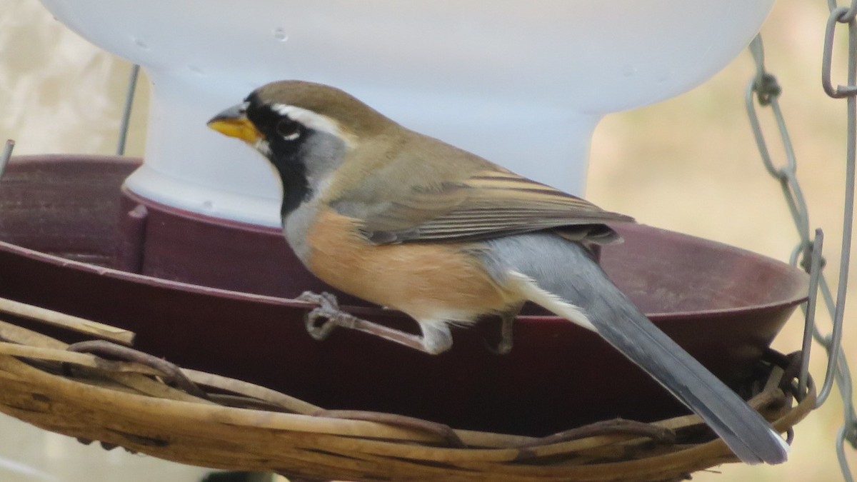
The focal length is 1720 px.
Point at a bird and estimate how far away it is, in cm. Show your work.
Position in the image: (460, 238)
Opposite edges: (224, 110), (785, 444)
Apparent size = sqrt((785 - 224)^2 + (444 - 110)^2) = 653 px
Real size ≈ 16.8 cm
Distance = focal length * real size / apparent size = 1720 * 16.8 / 653 = 44.3 cm
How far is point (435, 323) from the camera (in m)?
0.42
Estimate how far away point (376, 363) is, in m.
0.41
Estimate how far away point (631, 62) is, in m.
0.51
